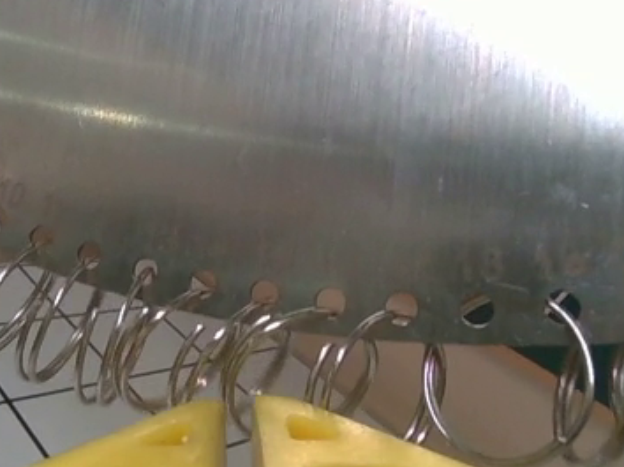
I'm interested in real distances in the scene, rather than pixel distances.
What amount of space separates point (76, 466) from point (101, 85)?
60 millimetres

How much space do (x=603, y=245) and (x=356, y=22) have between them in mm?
44

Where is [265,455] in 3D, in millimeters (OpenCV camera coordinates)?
(-5, 23, 75)

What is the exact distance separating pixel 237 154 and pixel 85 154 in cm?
2.5

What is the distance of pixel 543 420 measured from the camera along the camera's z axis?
0.602m

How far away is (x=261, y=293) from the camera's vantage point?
10.2 centimetres

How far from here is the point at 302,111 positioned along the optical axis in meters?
0.101

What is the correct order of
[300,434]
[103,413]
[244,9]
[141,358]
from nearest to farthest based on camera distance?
[300,434]
[244,9]
[103,413]
[141,358]

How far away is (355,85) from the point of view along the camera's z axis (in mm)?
99

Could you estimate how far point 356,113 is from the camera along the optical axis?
99mm

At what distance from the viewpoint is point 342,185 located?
100 mm

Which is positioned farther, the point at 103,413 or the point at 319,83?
the point at 103,413

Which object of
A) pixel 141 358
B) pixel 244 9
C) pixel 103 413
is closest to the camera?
pixel 244 9

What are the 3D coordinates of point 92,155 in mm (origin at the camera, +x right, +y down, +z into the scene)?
(-35, -12, 107)

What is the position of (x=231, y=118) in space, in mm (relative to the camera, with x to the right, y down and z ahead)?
(-12, -17, 102)

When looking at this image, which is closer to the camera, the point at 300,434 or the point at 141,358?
the point at 300,434

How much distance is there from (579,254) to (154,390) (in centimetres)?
52.4

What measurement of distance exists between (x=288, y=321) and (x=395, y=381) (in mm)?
602

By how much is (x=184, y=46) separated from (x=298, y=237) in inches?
1.35

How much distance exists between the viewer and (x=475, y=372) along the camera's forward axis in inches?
25.11

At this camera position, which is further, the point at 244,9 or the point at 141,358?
the point at 141,358

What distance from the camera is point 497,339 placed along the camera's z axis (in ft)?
0.312

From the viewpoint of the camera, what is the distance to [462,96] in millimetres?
96
